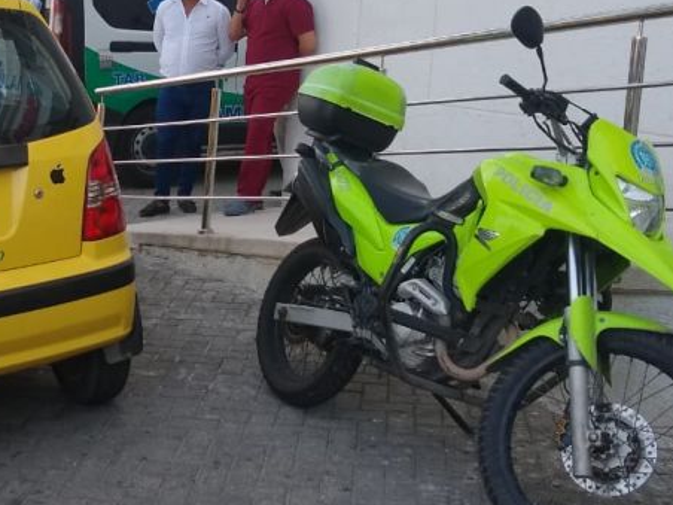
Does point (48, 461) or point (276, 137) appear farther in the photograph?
point (276, 137)

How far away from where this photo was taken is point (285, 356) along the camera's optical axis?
4.49 metres

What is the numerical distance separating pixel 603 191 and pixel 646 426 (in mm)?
659

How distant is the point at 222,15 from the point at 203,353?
137 inches

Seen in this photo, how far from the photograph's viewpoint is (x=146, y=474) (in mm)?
3732

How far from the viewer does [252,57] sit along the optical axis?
7266 millimetres

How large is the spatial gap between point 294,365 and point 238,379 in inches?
11.1

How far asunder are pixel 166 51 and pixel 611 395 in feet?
17.4

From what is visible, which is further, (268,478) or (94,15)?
(94,15)

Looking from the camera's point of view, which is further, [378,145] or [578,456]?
[378,145]

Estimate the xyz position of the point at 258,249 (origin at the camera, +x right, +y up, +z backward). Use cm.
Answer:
(-43, 2, -590)

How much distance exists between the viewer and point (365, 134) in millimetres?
4140

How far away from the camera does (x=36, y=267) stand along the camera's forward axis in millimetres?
3655

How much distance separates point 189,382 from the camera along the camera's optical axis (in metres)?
4.61

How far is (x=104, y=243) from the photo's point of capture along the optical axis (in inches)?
152

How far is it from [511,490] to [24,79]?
2180 mm

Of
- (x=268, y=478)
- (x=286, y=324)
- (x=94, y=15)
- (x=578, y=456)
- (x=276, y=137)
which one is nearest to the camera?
(x=578, y=456)

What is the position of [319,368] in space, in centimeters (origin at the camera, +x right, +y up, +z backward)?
(-7, -45, -427)

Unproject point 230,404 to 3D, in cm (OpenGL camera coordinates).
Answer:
(-43, -62, -440)

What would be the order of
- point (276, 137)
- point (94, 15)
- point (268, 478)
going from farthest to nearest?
1. point (94, 15)
2. point (276, 137)
3. point (268, 478)

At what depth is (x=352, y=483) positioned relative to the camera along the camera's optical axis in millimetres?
3749

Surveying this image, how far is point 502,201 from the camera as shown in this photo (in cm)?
337

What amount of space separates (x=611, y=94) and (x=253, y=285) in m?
2.11
